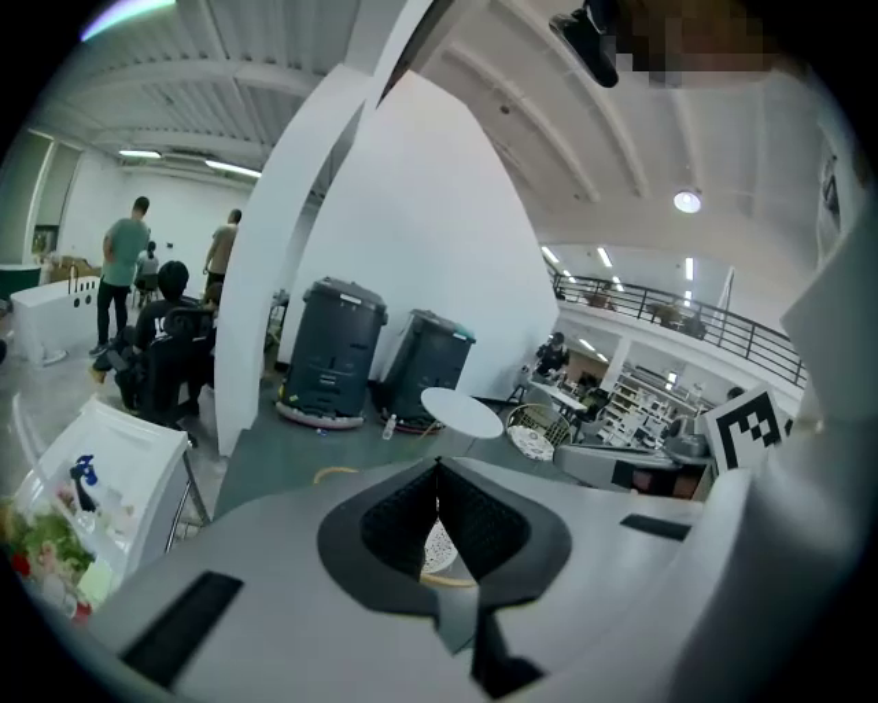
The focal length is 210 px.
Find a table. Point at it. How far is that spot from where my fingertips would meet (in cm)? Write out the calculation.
Where the fingertips would meet: pixel (452, 449), depth ≈ 11.0 cm
Table: pixel (463, 413), depth ≈ 109.3 cm
Forward = object depth − fingertip depth = 109.3 − 11.0 = 98.3 cm
Right of the fingertips ≈ 12.6 cm
Down from the fingertips ≈ 27.1 cm
Straight-line distance = √(forward² + right² + down²) = √(98.3² + 12.6² + 27.1²) = 102.7 cm
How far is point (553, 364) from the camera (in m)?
2.94
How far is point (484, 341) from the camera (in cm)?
288.7
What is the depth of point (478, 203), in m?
2.15
